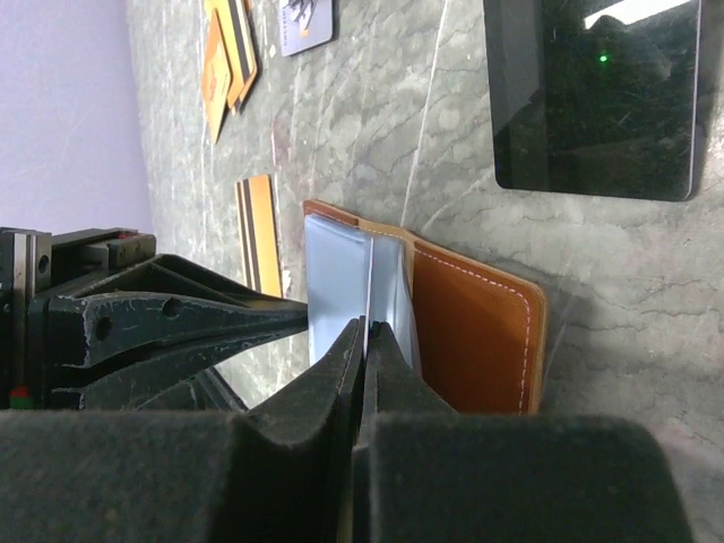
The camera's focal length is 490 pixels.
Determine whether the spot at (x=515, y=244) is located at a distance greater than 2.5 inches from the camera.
yes

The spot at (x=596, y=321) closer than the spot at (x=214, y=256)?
yes

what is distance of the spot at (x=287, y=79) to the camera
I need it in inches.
10.0 inches from the camera.

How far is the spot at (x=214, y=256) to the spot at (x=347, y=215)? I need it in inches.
approx 10.1 inches

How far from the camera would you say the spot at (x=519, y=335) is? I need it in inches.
It's roughly 5.2 inches from the lens.

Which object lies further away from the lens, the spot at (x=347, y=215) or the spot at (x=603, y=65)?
The spot at (x=347, y=215) is further.

